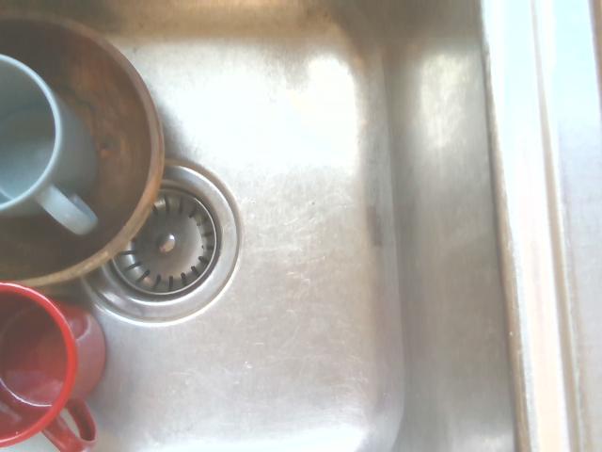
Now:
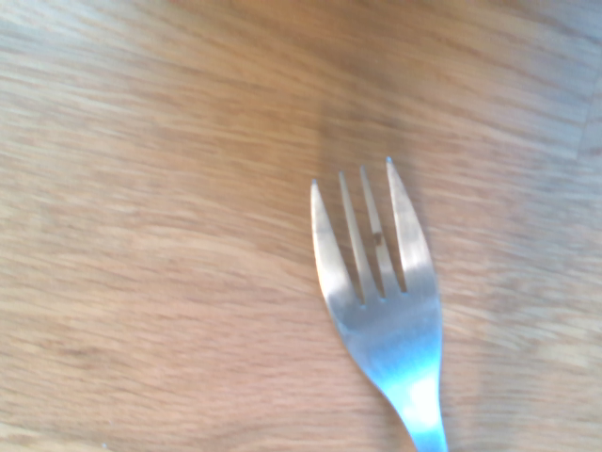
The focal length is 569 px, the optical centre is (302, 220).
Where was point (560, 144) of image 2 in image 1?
out of view
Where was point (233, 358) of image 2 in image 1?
out of view
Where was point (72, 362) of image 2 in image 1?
out of view
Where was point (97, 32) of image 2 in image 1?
out of view
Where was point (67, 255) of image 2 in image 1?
out of view
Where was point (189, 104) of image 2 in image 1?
out of view
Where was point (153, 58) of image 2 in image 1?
out of view
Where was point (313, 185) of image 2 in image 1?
out of view
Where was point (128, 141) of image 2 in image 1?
out of view
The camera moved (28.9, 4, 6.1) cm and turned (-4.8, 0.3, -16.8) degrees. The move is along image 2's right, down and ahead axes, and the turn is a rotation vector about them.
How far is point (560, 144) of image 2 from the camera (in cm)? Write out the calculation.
Match in image 1: out of view, so can't triangulate
Depth by eye ≈ 15.4 cm
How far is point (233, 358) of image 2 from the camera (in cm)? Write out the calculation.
Match in image 1: out of view, so can't triangulate
Depth by eye ≈ 15.6 cm
